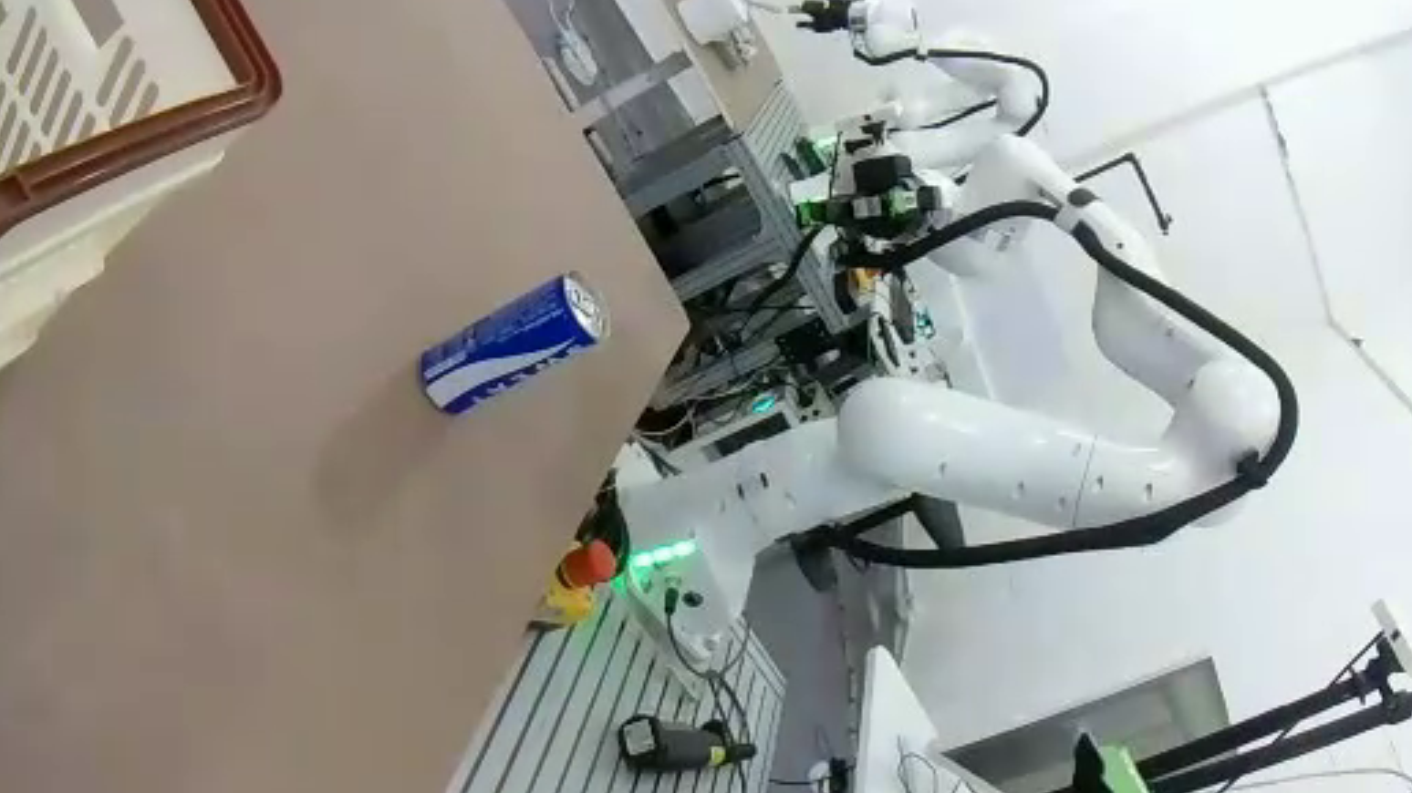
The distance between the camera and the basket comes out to 288 millimeters.
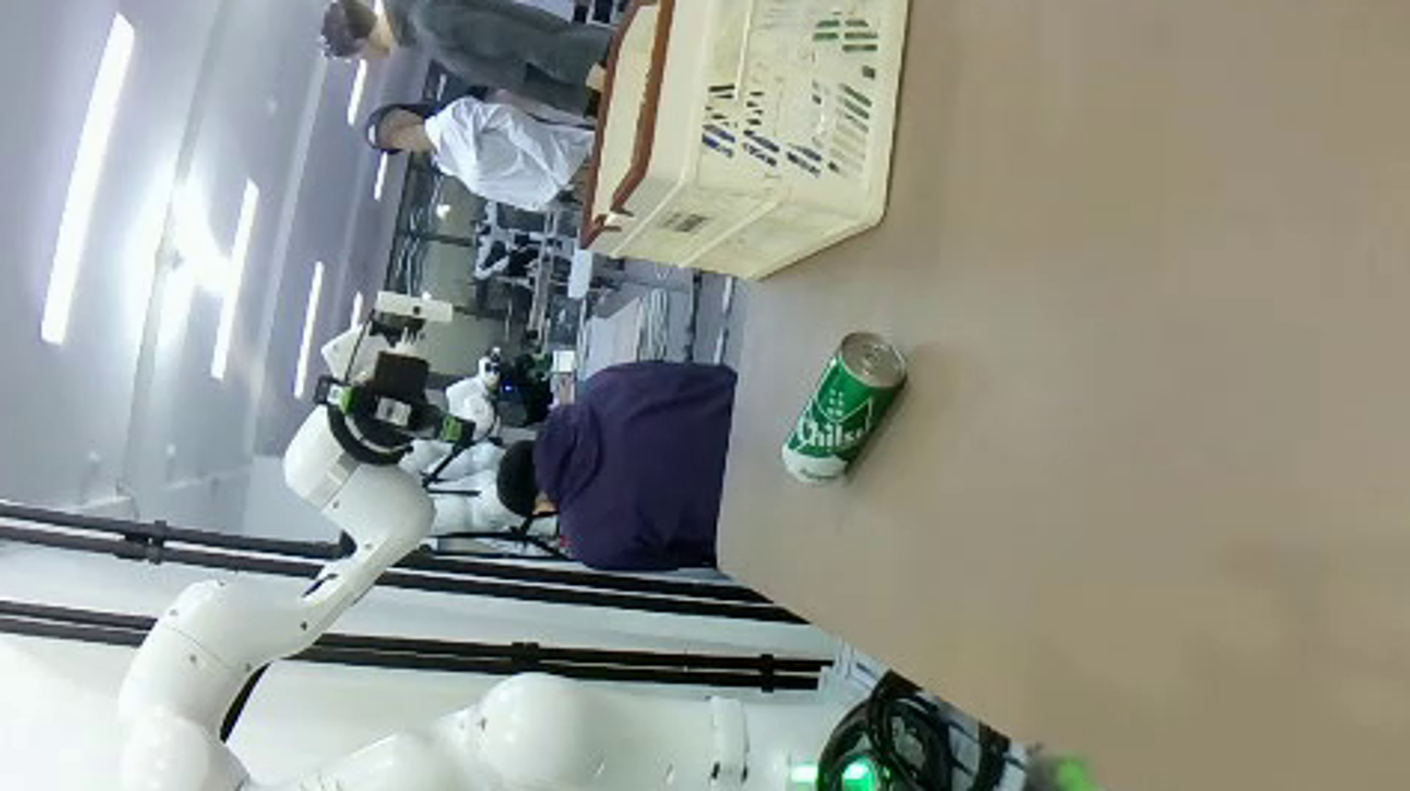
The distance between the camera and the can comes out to 786 millimeters.
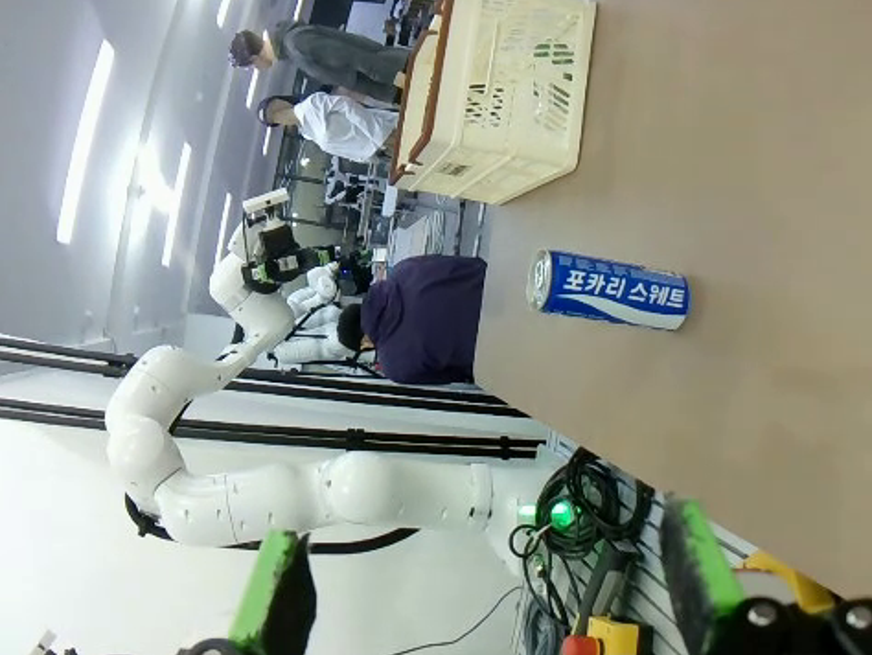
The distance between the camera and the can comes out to 538 millimeters.
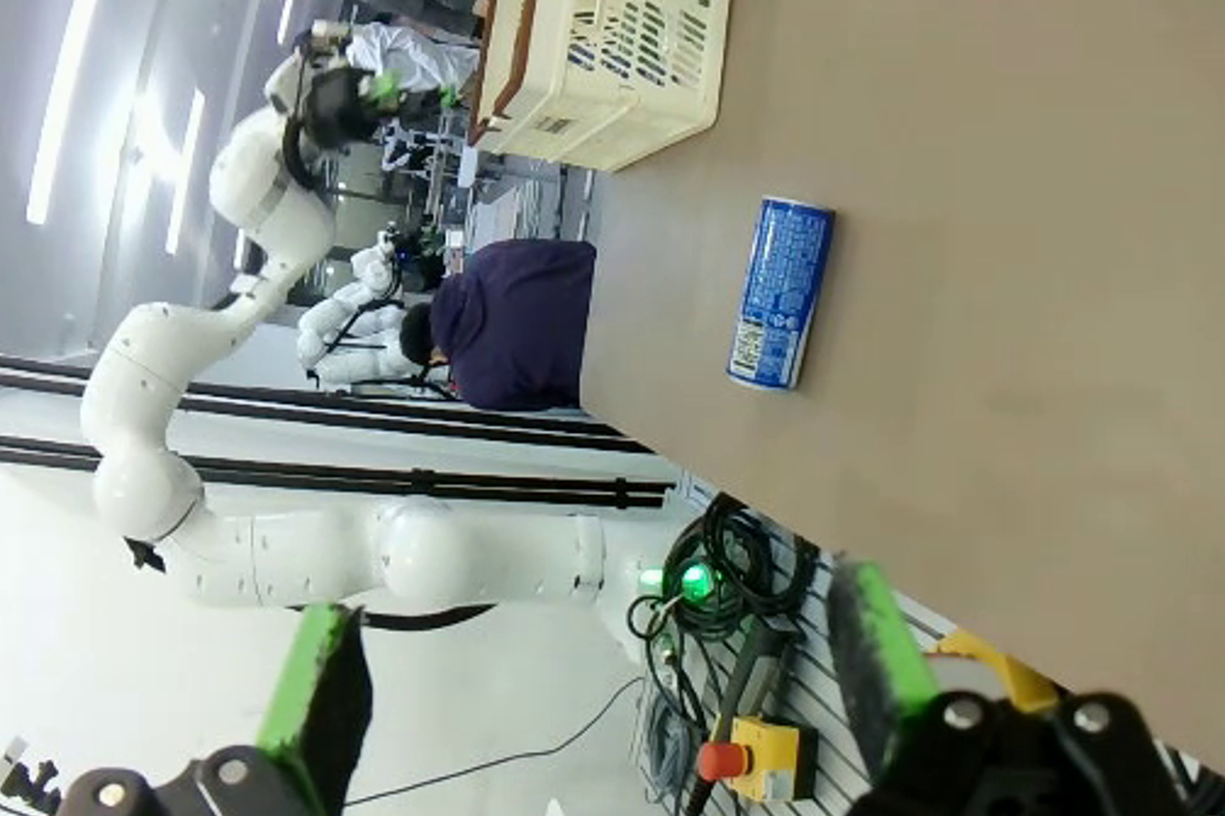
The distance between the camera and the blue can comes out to 593 millimeters.
